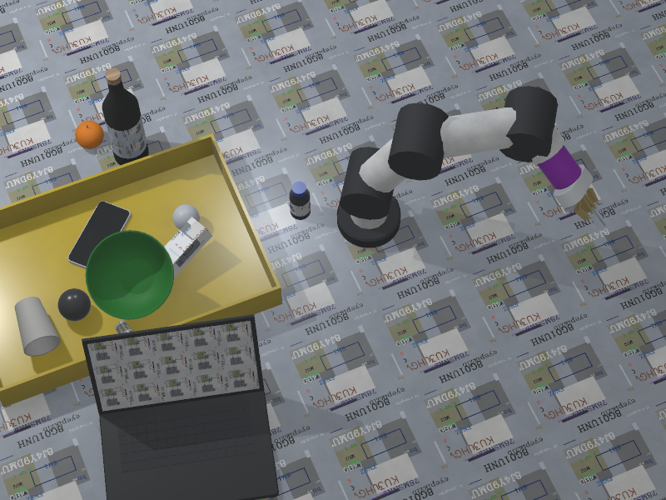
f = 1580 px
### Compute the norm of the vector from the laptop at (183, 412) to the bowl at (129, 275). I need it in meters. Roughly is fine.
approximately 0.3 metres

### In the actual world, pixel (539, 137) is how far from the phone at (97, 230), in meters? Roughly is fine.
approximately 1.0 metres

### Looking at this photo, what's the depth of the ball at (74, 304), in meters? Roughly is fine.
approximately 3.2 metres

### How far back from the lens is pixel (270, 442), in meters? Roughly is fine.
approximately 3.1 metres

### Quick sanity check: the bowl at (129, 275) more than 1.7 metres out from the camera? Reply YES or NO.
YES

